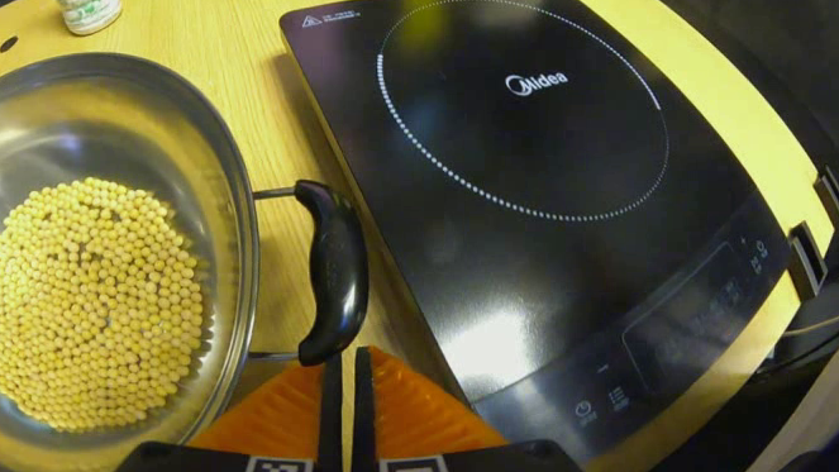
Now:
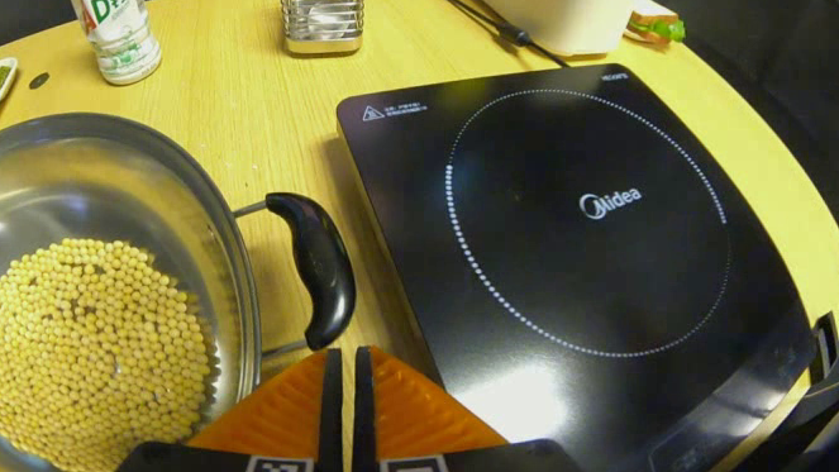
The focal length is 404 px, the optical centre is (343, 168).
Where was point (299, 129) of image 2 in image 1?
[250, 50]
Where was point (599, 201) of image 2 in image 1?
[524, 82]
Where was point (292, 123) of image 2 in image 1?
[244, 45]
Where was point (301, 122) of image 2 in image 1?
[252, 43]
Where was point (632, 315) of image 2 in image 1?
[569, 177]
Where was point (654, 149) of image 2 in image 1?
[582, 47]
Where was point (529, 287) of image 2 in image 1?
[460, 148]
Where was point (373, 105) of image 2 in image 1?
[312, 15]
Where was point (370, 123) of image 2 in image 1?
[309, 29]
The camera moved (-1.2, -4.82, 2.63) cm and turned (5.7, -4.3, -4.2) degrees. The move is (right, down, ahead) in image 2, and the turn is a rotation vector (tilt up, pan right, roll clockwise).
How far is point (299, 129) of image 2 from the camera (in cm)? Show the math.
In image 1: (250, 50)
Lens distortion: too large to triangulate
Estimated depth ≈ 30.5 cm
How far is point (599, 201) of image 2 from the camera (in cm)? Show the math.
In image 1: (524, 82)
Lens distortion: too large to triangulate
Estimated depth ≈ 18.9 cm
